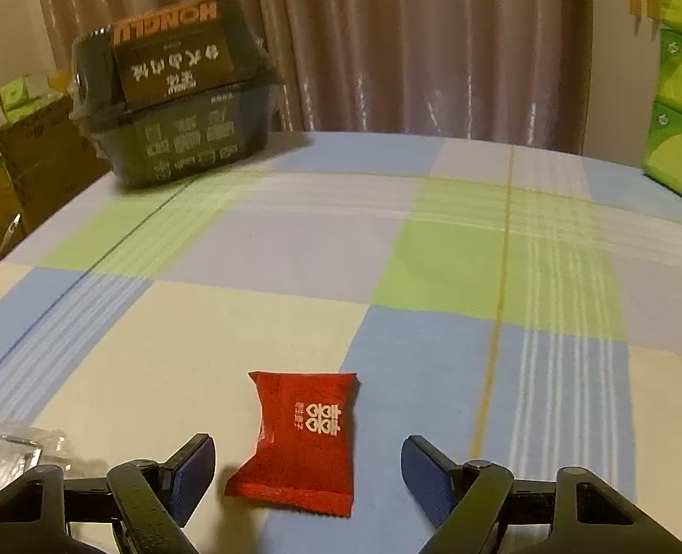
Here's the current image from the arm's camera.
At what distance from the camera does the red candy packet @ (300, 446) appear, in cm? It's about 15.4 centimetres away.
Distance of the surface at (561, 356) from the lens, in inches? The surface at (561, 356) sits about 7.8 inches away.
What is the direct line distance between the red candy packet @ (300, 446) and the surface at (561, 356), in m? That's roughly 0.136 metres.
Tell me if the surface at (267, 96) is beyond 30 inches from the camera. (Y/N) N
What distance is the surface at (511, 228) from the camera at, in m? 0.291 metres or so.
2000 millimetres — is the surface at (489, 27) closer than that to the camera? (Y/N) Y
